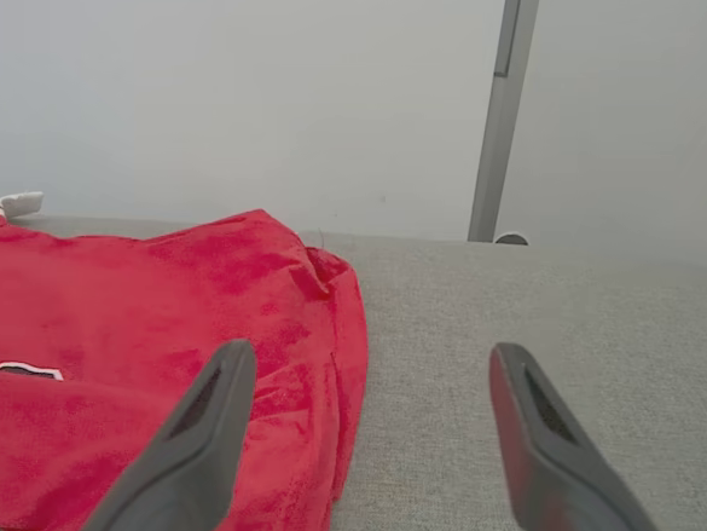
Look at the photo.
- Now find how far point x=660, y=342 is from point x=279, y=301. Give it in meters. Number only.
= 0.227
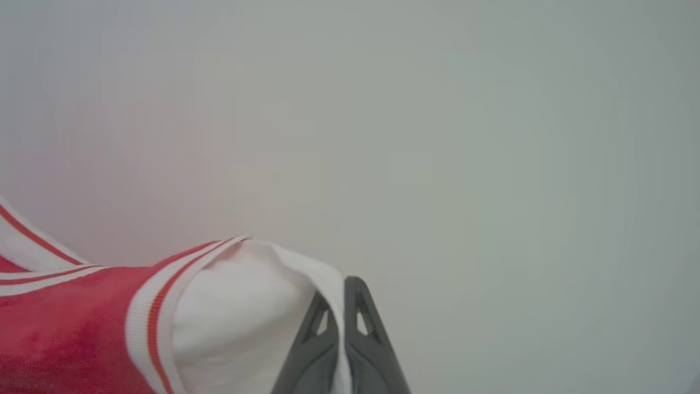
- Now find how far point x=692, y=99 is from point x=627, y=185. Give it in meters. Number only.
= 0.049
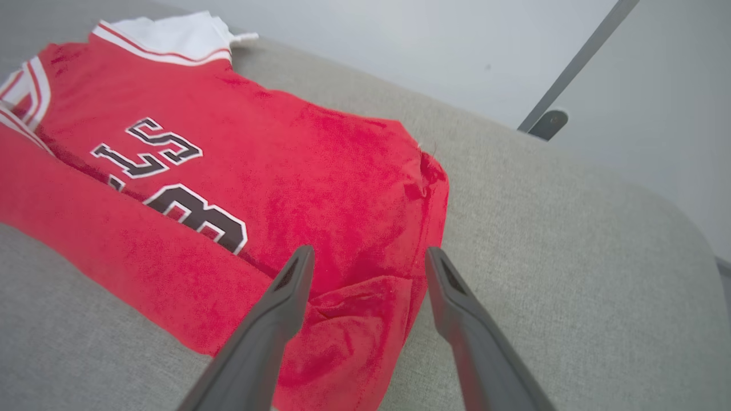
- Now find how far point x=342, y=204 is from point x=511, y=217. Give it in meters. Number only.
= 0.152
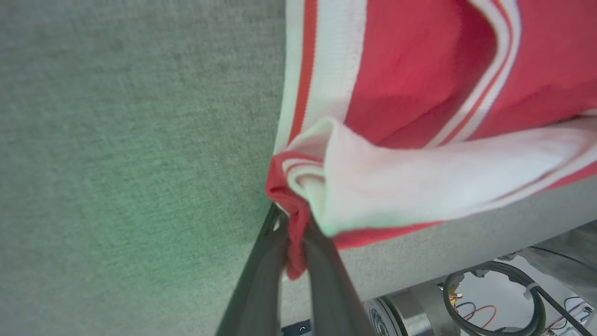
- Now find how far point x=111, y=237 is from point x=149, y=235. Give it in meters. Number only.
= 0.013
